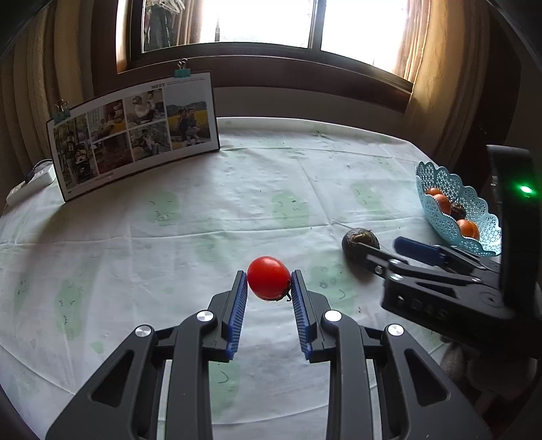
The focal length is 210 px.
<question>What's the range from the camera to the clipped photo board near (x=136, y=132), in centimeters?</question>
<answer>That's 25.0 centimeters.</answer>
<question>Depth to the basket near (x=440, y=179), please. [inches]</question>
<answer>It's about 11.6 inches away.</answer>
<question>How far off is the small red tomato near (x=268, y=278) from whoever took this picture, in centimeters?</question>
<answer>11.4 centimeters, roughly.</answer>
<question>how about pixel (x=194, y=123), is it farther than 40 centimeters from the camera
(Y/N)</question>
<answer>N</answer>
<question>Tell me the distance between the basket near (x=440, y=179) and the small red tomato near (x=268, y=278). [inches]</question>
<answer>About 15.6 inches apart.</answer>
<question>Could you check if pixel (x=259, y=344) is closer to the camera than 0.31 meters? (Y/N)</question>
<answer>Y</answer>
